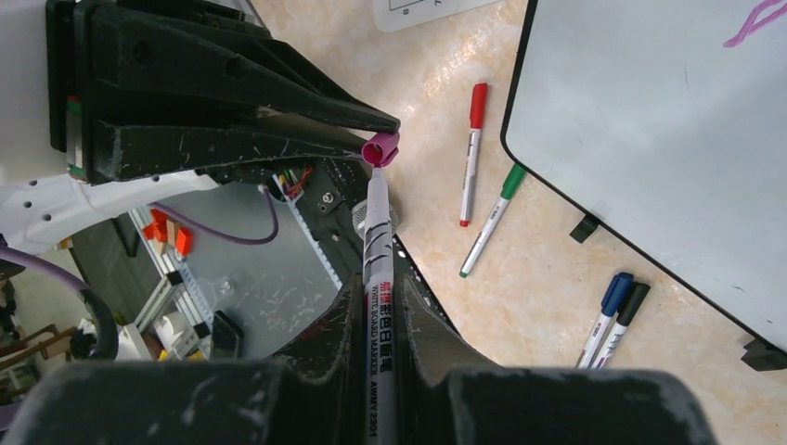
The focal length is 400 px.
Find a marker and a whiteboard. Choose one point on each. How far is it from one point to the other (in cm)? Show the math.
Marker: at (479, 90), depth ≈ 37.1 cm
Whiteboard: at (646, 129), depth ≈ 22.4 cm
Offset across the image ≈ 9.5 cm
Depth offset = 37.1 − 22.4 = 14.7 cm
Distance = √(offset across the image² + depth offset²) = √(9.5² + 14.7²) = 17.5 cm
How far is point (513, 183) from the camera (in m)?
0.375
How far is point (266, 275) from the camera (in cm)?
63.6
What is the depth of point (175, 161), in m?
0.154
